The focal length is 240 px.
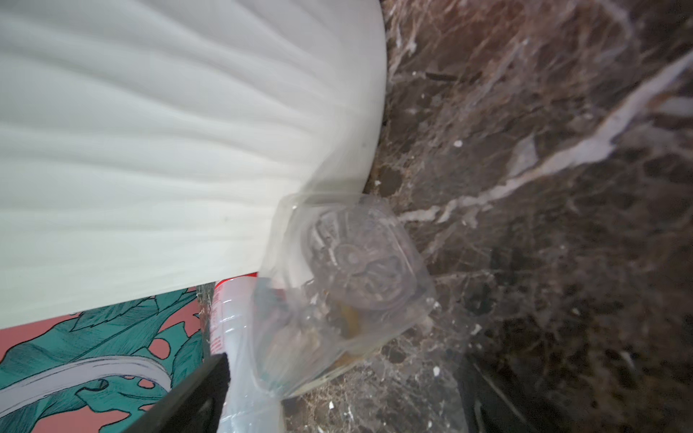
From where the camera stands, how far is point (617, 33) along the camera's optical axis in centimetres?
6.9

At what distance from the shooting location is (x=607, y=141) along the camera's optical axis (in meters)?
0.071

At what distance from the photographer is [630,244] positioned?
6.8 cm

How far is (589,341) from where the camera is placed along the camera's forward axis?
7.5cm

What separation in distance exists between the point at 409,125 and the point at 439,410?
5.08 inches

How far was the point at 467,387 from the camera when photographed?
0.291ft

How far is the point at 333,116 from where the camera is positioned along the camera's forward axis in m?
0.110

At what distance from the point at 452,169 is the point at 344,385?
0.487 feet

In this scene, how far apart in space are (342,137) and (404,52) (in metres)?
0.053

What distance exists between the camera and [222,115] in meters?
0.081

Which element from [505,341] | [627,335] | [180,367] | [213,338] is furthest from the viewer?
[180,367]

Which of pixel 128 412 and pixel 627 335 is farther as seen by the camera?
pixel 128 412

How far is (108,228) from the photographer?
0.078 m

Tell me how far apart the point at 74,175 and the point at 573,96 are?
14.8 centimetres

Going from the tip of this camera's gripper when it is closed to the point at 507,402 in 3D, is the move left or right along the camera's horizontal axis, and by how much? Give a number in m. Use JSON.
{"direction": "right", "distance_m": 0.045}

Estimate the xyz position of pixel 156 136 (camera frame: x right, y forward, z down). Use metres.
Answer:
(-0.055, 0.072, -0.024)

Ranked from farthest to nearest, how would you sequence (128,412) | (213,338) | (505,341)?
1. (128,412)
2. (213,338)
3. (505,341)

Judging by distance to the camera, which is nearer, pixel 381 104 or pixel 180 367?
pixel 381 104

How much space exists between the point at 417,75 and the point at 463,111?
0.103 feet

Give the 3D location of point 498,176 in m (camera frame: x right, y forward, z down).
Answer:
(0.060, 0.093, -0.016)

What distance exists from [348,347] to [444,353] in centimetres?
5.5

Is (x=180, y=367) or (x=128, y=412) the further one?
(x=180, y=367)

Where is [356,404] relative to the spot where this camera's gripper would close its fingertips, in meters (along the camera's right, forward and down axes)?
(0.008, 0.064, 0.060)

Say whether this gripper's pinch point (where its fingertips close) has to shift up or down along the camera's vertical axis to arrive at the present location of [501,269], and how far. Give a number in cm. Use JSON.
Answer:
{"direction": "up", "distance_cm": 3.4}

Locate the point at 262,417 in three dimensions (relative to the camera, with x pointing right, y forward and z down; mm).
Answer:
(-59, 180, 134)

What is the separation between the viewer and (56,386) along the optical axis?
0.428 m

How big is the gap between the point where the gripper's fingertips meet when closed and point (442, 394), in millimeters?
55
